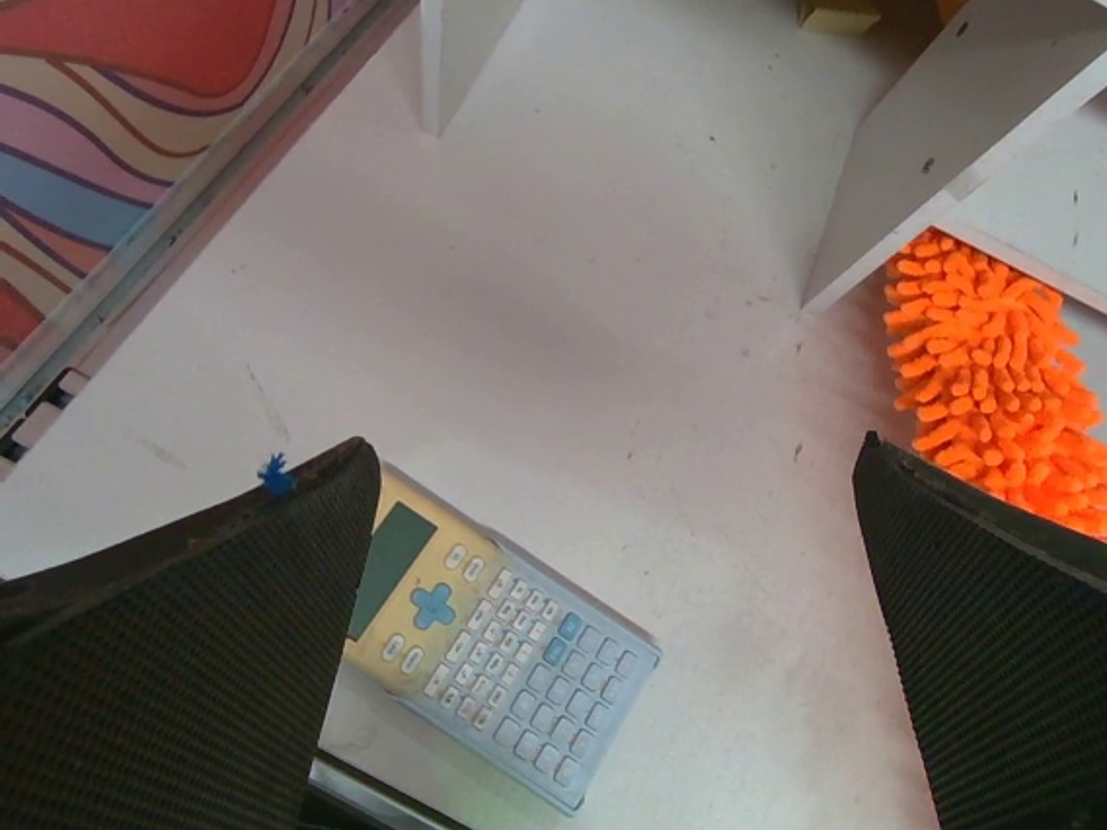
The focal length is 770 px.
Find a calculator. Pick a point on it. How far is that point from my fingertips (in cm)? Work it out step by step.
Where the fingertips would meet: at (614, 455), depth ~ 14.9 cm
Calculator: at (470, 628), depth ~ 34.5 cm
Ahead = object depth - fingertip depth = 34.5 - 14.9 = 19.6 cm
Right of the fingertips ~ -6.7 cm
Down from the fingertips ~ 10.2 cm
Straight-line distance = sqrt(ahead**2 + right**2 + down**2) = sqrt(19.6**2 + (-6.7)**2 + 10.2**2) = 23.1 cm
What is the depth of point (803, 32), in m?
0.536
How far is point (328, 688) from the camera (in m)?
0.125
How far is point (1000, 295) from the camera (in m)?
0.382
